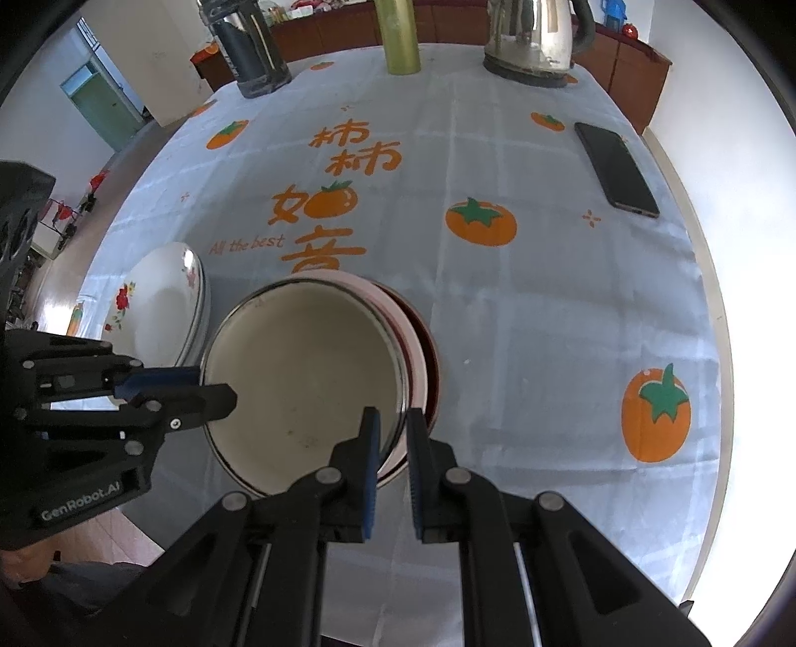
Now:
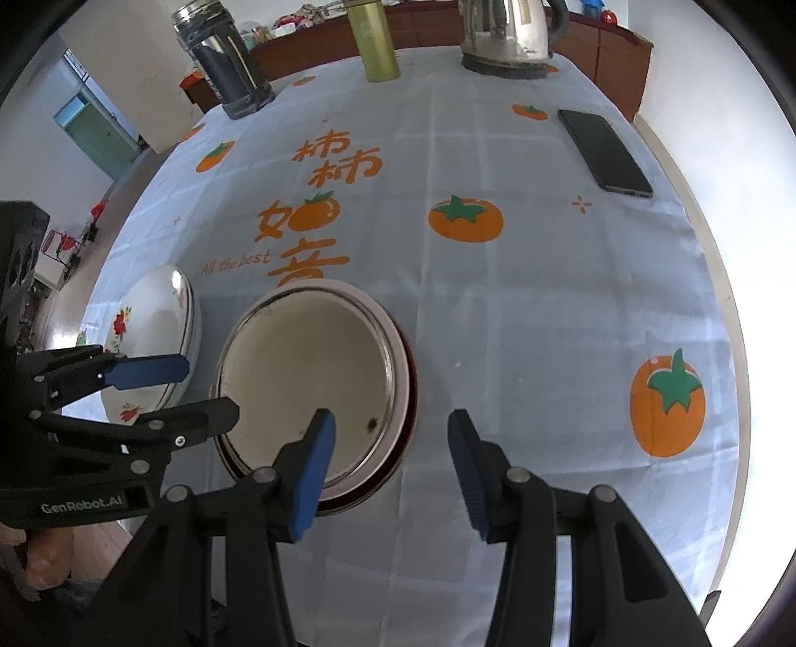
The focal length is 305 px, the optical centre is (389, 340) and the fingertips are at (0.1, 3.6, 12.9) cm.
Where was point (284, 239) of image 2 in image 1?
[299, 224]
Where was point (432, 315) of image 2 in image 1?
[446, 313]
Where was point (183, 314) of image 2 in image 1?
[193, 293]
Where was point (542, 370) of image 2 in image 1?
[545, 373]
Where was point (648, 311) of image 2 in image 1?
[646, 326]
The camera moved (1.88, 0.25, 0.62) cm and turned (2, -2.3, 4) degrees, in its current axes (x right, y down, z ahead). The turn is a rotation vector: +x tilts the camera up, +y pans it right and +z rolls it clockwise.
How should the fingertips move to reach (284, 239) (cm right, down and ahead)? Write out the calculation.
Same point in image 1: (299, 224)
Lens distortion: small
Corrected for the turn = (299, 224) rotated by (-2, 2.3, -4) degrees = (306, 243)
Parallax in x = 306 − 284 = 22 px
Pixels from centre = 306 − 389 = -83 px
Depth = (focal length × move right − pixels from centre × move ahead) / parallax = (305 × 1.88 − (-83) × 0.62) / 22 = (573.4 − (-51.46)) / 22 = 624.86 / 22 = 28.4 cm
Right of the camera ≈ -10.6 cm
Down from the camera ≈ -10.3 cm
From the fingertips = (right, down, depth) − fingertips = (-10.6, -10.3, 28.4) − (0.1, 3.6, 12.9) = (-10.7, -13.9, 15.5) cm
Would the fingertips close on that exact spot? no
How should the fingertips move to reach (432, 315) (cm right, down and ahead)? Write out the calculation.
Same point in image 1: (446, 313)
Lens distortion: small
Corrected for the turn = (446, 313) rotated by (-2, 2.3, -4) degrees = (457, 319)
Parallax in x = 457 − 432 = 25 px
Pixels from centre = 457 − 389 = 68 px
Depth = (focal length × move right − pixels from centre × move ahead) / parallax = (305 × 1.88 − 68 × 0.62) / 25 = (573.4 − 42.16) / 25 = 531.24 / 25 = 21.2 cm
Right of the camera = (x − centre x) × depth / focal length = (432 − 389) × 21.2 / 305 = 3.0 cm
Down from the camera = (y − centre y) × depth / focal length = (315 − 340) × 21.2 / 305 = -1.7 cm
From the fingertips = (right, down, depth) − fingertips = (3.0, -1.7, 21.2) − (0.1, 3.6, 12.9) = (2.9, -5.3, 8.3) cm
Would the fingertips close on that exact spot? no
